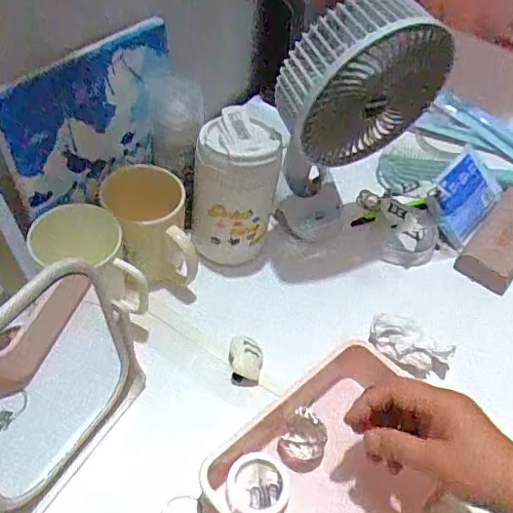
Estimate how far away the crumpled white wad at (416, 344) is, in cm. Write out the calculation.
Endpoints: (371, 322), (449, 369)
True size ≈ 9.3 cm
Size in pixels = √((449 − 371)² + (369 − 322)²) = 91 px
Focal length ≈ 550 px
Distance from the camera = focal length × true size ÷ size in pixels = 550 × 9.3 ÷ 91 = 56.2 cm
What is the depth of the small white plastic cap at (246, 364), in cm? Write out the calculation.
Endpoints: (245, 336), (245, 386)
True size ≈ 4.8 cm
Size in pixels = 386 − 336 = 50 px
Distance from the camera = focal length × true size ÷ size in pixels = 550 × 4.8 ÷ 50 = 52.8 cm
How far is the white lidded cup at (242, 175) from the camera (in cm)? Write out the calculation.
Endpoints: (240, 104), (227, 266)
True size ≈ 17.2 cm
Size in pixels = √((240 − 227)² + (266 − 104)²) = 163 px
Distance from the camera = focal length × true size ÷ size in pixels = 550 × 17.2 ÷ 163 = 58.0 cm
